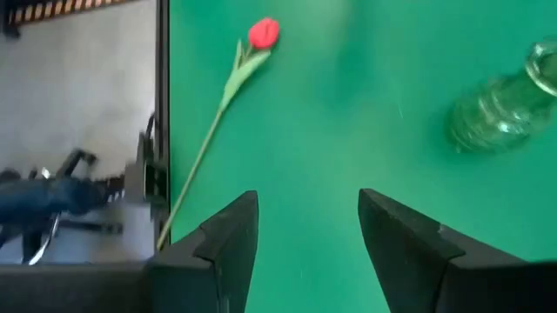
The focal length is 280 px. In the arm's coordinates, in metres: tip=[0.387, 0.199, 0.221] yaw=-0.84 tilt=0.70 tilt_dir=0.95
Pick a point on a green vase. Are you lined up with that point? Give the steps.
Green vase: at (498, 114)
Where the gripper would land if lowered vertically: (321, 232)
Gap right in the image ≈ 0.161 m
Gap up in the image ≈ 0.096 m
Image right, in the arm's axes = (cos(yaw), sin(yaw)) = (cos(-0.84), sin(-0.84)) = (0.667, -0.745)
Image up, in the arm's axes = (-sin(yaw), cos(yaw)) = (0.745, 0.667)
Move = gap right × image right + gap up × image up = 0.161 × (0.667, -0.745) + 0.096 × (0.745, 0.667) = (0.179, -0.056) m
New position = tip + move = (0.387, 0.199) + (0.179, -0.056) = (0.566, 0.143) m
Length of the move = √(0.179² + (-0.056)²) = 0.188 m
Lined up (within 0.02 m)? 0.188 ≥ 0.02, so no
